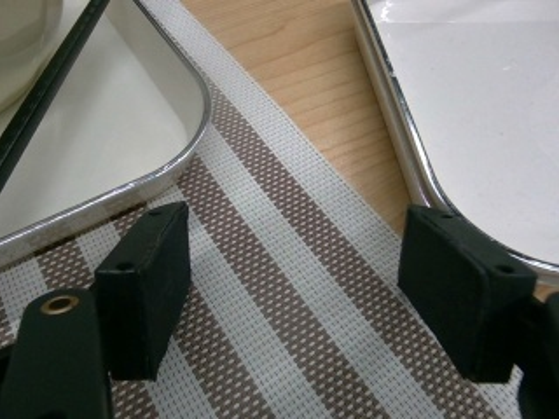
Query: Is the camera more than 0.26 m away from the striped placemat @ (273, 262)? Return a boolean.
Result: false
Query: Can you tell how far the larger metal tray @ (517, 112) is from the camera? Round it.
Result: 0.15 m
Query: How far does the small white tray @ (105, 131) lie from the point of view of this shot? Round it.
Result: 0.13 m
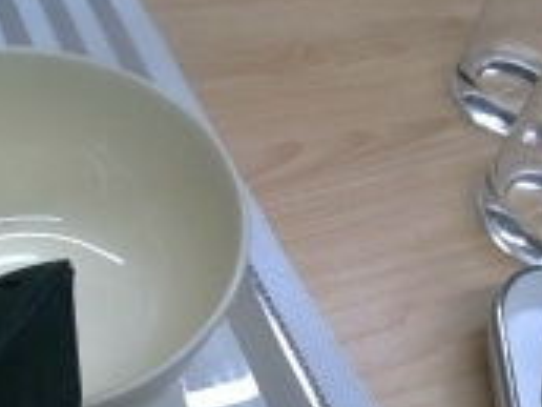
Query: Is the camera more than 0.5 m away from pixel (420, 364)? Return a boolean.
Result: false
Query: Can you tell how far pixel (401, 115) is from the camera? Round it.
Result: 0.34 m
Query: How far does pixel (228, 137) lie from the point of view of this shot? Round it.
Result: 0.30 m
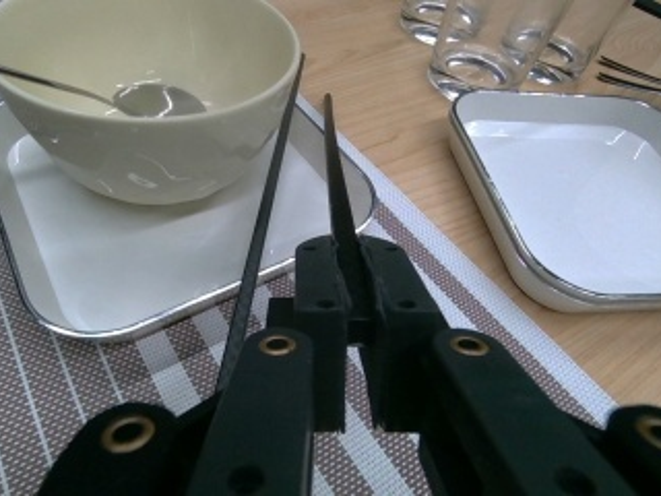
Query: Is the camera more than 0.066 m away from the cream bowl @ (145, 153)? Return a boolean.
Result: true
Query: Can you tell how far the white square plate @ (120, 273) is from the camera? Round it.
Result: 0.18 m
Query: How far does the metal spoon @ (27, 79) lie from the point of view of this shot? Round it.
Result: 0.15 m
